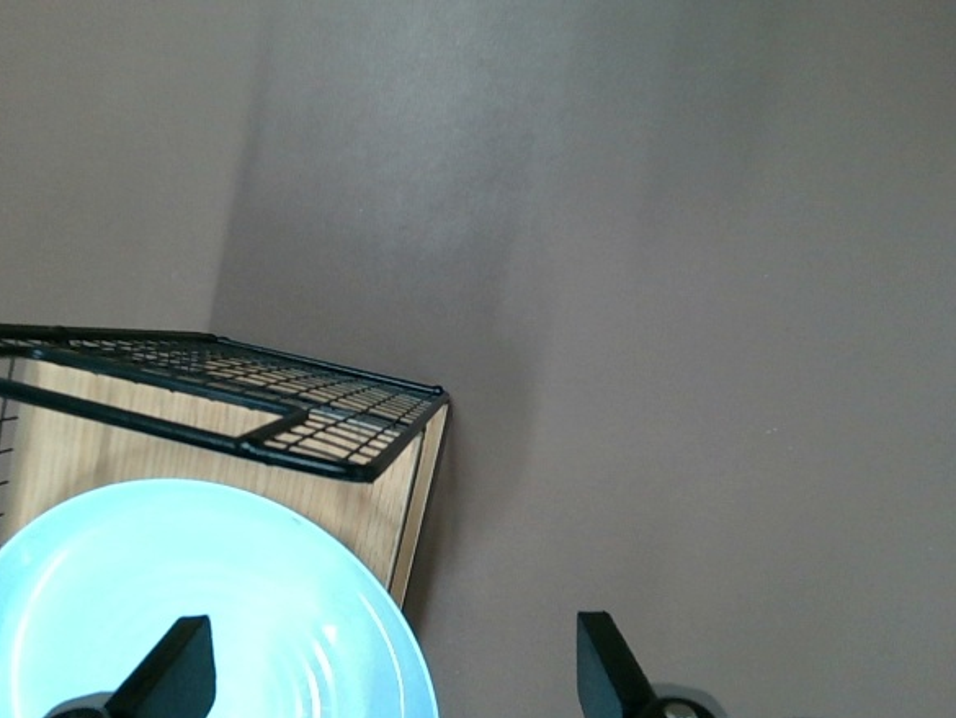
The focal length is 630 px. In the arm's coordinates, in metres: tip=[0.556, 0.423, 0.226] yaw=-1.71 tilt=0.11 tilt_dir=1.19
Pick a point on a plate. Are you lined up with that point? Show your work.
Plate: at (107, 622)
Going straight down, the gripper lands at: (457, 460)
Gap right in the image ~ -0.117 m
Gap up in the image ~ -0.029 m
Image right, in the arm's axes = (cos(yaw), sin(yaw)) = (cos(-1.71), sin(-1.71)) = (-0.139, -0.990)
Image up, in the arm's axes = (-sin(yaw), cos(yaw)) = (0.990, -0.139)
Move = gap right * image right + gap up * image up = -0.117 * (-0.139, -0.990) + (-0.029) * (0.990, -0.139) = (-0.012, 0.120) m
Goal = tip + move = (0.556, 0.423) + (-0.012, 0.120) = (0.544, 0.543) m
Length of the move = sqrt((-0.012)**2 + 0.120**2) = 0.121 m
Lined up (within 0.02 m)? 0.121 >= 0.02, so no
